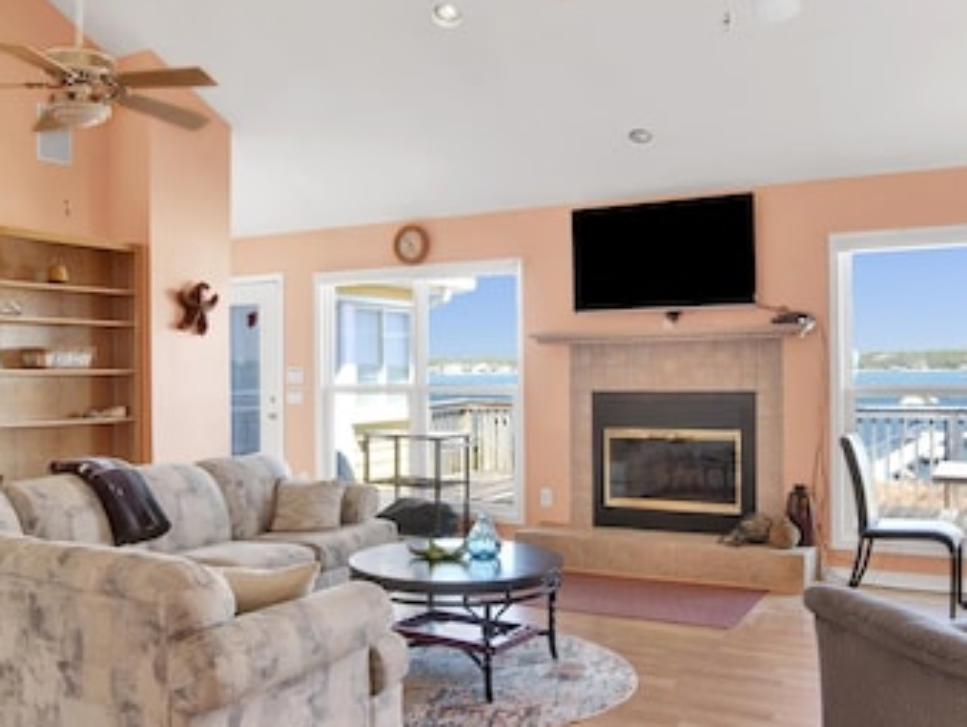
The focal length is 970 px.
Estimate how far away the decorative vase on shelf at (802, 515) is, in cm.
607.0
